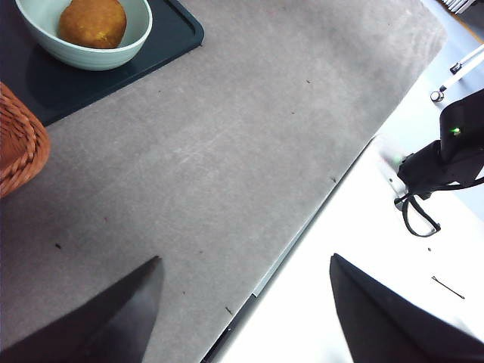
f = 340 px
Query: Relative to where the hand is now, is the golden oval fruit at (93, 21) left or right?
Result: left
Query: Lateral shift needed to align the end effector with the bowl at (45, 38) in centimeters?
Result: 17.9 centimetres left
Query: How far forward, along the gripper's axis, is the bowl at (45, 38) from the tips of the jaws in centimeters?
Result: 22.4 centimetres
Query: What's the approach distance from the fingertips to the golden oval fruit at (93, 21) in centimeters?
Result: 26.4 centimetres
